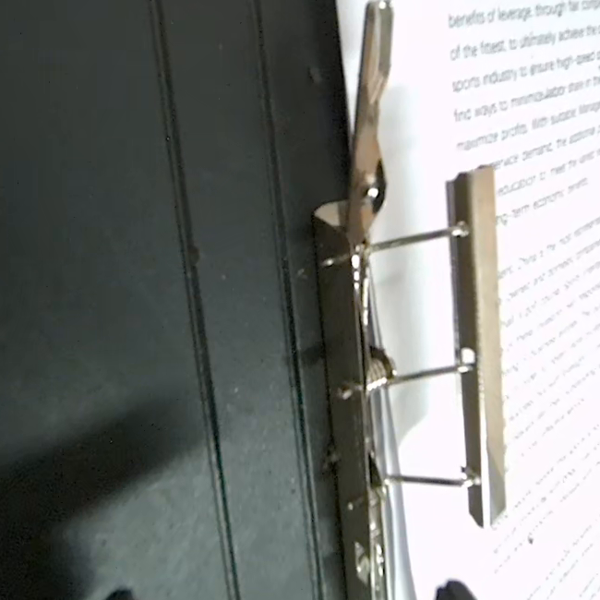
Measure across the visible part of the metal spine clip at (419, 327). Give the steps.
True span ~ 3.4 cm
Opposite edges: (323, 332), (498, 323)
Span in the image = sqrt((498 - 323)**2 + (332 - 323)**2) = 175 px
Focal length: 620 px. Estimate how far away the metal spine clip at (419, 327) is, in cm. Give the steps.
Depth = focal length * true span / span in the image = 620 * 3.4 / 175 = 12.0 cm
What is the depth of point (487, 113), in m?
0.15
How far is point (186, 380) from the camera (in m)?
0.11
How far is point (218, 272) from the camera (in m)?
0.11
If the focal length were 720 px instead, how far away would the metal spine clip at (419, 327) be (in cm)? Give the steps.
Depth = focal length * true span / span in the image = 720 * 3.4 / 175 = 14.0 cm
